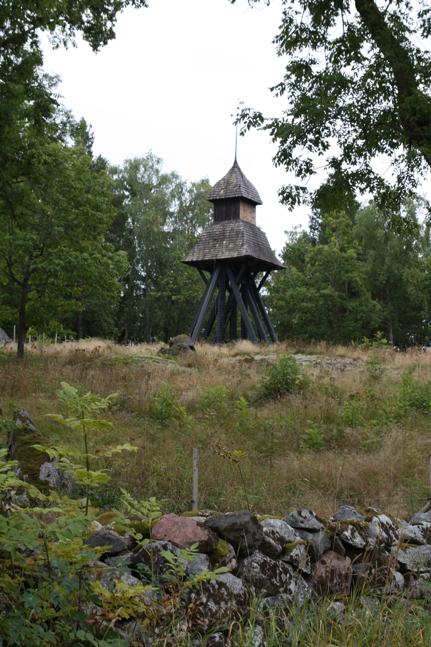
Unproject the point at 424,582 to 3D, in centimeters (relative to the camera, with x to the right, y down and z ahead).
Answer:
(160, 198, 426)

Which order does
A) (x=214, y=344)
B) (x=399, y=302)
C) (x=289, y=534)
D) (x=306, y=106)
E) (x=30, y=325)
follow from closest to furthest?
(x=289, y=534), (x=306, y=106), (x=30, y=325), (x=214, y=344), (x=399, y=302)

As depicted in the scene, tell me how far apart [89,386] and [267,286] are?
102ft

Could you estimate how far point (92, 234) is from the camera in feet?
59.2

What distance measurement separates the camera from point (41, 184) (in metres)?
13.6

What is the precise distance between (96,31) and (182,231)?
30.5 metres

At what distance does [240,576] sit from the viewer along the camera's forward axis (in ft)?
11.7

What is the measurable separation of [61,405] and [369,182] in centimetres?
687

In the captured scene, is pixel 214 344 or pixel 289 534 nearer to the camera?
pixel 289 534

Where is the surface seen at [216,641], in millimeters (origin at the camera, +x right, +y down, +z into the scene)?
(6, 1724, 3008)

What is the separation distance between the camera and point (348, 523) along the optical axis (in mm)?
4293

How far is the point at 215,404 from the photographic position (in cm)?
1111

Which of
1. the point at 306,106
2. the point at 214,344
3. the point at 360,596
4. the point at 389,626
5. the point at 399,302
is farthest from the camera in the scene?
the point at 399,302

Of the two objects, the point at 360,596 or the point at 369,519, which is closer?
the point at 360,596

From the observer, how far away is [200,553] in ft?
10.8

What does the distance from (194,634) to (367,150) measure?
8832mm

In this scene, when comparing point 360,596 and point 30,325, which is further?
point 30,325

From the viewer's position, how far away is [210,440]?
886cm

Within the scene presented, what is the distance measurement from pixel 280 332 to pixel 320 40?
31.3 metres

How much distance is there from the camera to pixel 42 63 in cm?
1072

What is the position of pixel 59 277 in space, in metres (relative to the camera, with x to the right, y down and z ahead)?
(-4.46, -1.32, 15.67)

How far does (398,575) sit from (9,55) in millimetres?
10836

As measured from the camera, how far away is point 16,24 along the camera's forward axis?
33.6 feet
